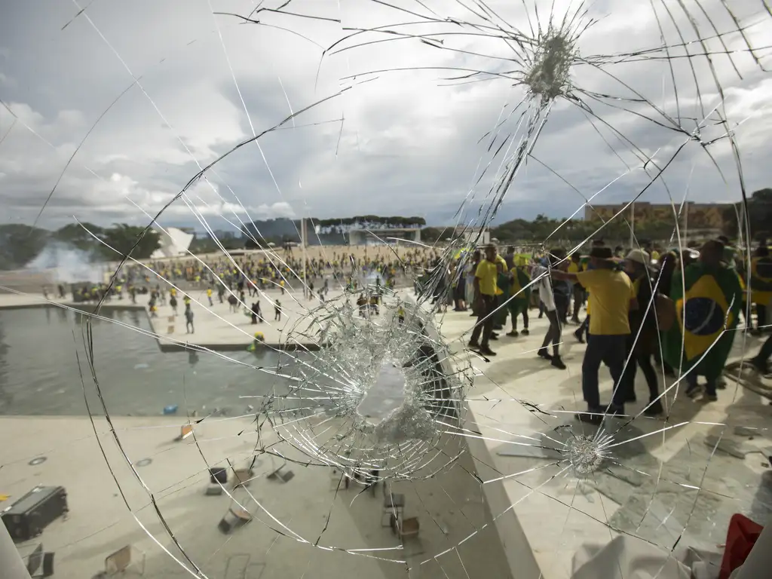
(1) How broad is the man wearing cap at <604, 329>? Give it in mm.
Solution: Just about 401 millimetres.
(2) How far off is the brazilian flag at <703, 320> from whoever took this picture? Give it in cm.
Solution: The depth is 370.3 centimetres.
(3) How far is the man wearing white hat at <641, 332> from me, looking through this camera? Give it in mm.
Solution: 4002 millimetres, roughly.
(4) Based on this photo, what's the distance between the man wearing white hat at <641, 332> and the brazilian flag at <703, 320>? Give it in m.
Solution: Around 0.511 metres.
